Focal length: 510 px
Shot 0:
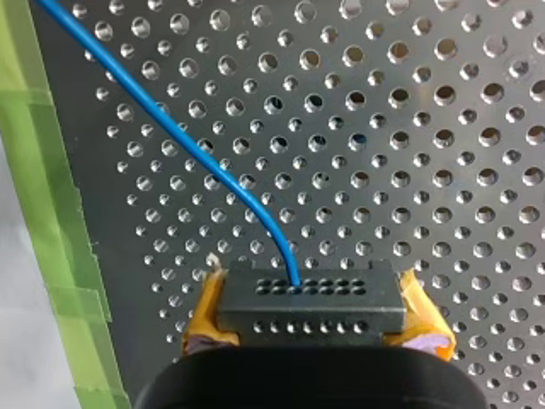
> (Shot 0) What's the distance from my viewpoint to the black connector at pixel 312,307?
4.4 inches
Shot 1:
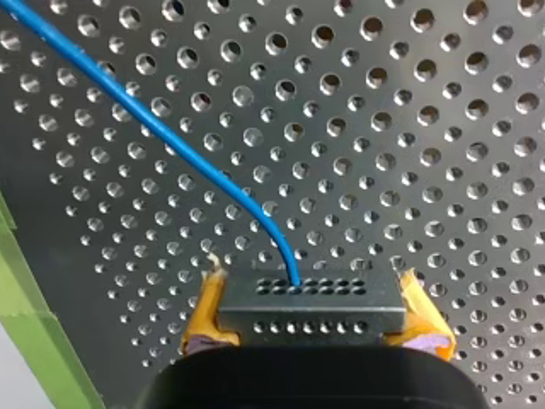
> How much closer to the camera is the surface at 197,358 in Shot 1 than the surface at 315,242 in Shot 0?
7.7 inches
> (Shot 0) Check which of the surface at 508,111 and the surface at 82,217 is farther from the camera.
The surface at 82,217
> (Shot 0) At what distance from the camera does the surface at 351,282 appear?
4.8 inches
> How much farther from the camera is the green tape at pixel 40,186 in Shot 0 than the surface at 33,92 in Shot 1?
2.2 inches
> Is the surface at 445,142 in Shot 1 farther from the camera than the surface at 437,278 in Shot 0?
No
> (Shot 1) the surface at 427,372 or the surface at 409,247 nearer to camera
The surface at 427,372
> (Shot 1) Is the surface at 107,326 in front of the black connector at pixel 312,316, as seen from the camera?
No
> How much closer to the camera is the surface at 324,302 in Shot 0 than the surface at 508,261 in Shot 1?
5.5 inches
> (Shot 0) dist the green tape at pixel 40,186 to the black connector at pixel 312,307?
9.8 inches
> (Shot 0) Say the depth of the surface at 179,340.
13.3 inches
